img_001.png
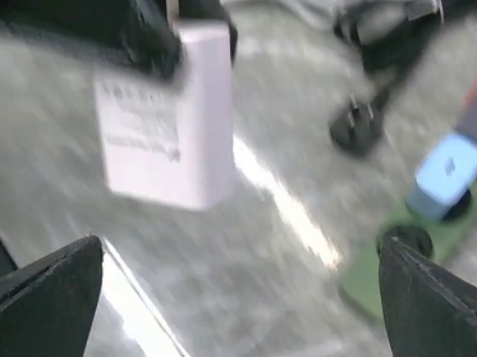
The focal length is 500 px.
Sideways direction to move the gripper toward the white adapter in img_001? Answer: left
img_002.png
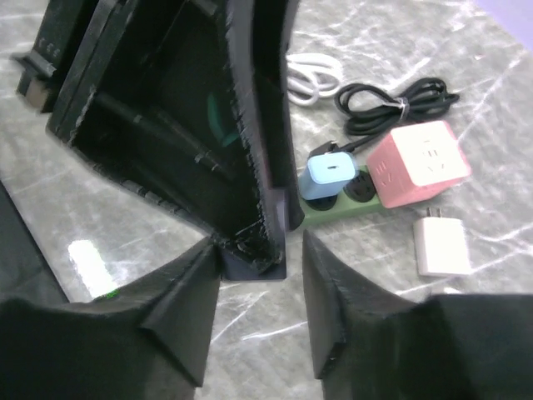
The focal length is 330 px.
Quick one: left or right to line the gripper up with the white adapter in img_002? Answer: right
